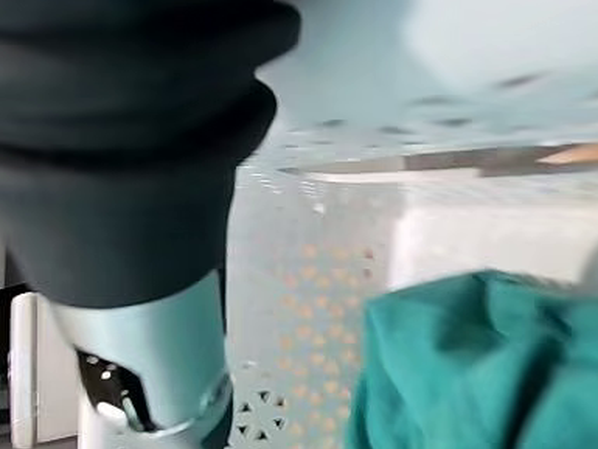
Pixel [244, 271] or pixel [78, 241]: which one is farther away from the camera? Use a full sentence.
Between pixel [244, 271] and pixel [78, 241], the object deeper in the scene is pixel [244, 271].

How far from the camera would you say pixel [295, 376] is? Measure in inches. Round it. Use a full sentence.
The camera depth at pixel [295, 376] is 10 inches.

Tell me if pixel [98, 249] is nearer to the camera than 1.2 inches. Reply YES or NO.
NO

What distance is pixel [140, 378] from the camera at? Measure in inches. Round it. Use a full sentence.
Relative to the camera, pixel [140, 378] sits at a depth of 4 inches.

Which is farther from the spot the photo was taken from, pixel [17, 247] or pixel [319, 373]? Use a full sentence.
Out of pixel [17, 247] and pixel [319, 373], the one further from the camera is pixel [319, 373].

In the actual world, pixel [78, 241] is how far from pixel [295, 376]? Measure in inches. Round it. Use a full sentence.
Between pixel [78, 241] and pixel [295, 376], the distance is 8 inches.

